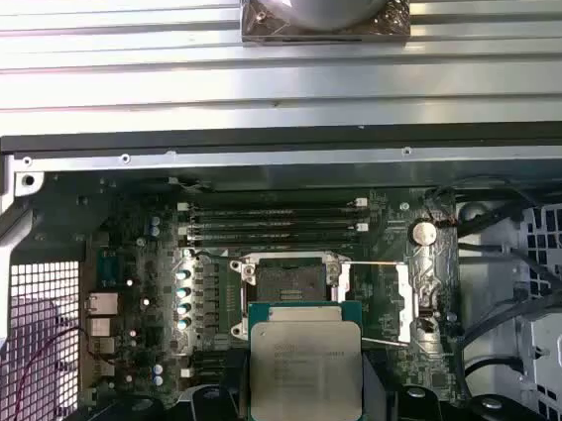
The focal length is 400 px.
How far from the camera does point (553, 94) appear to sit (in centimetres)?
36.1

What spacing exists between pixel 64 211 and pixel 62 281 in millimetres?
66

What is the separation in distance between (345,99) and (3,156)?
0.896 feet

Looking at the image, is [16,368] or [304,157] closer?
[304,157]

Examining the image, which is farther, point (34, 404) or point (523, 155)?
point (34, 404)

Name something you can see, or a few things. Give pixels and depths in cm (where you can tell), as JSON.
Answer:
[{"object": "thin wire locking levers", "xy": [377, 263]}, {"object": "cpu cover", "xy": [388, 298], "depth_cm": 33.1}, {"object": "green motherboard", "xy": [154, 268], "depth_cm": 33.6}]

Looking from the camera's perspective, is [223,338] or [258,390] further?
[223,338]

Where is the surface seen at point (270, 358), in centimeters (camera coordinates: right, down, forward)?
(-0.4, 5.8, 15.3)

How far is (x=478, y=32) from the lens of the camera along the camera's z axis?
369mm

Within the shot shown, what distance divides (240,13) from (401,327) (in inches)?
12.28

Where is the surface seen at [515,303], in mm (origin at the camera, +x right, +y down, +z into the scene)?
(205, 82, 341)

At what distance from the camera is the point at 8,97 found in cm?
37.3

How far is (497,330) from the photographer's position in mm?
340

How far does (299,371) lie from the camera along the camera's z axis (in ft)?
0.497

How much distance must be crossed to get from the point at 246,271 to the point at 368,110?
184mm

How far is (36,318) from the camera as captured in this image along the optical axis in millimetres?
248

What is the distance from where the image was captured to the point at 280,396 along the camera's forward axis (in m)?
0.151

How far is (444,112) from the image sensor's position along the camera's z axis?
0.361 meters
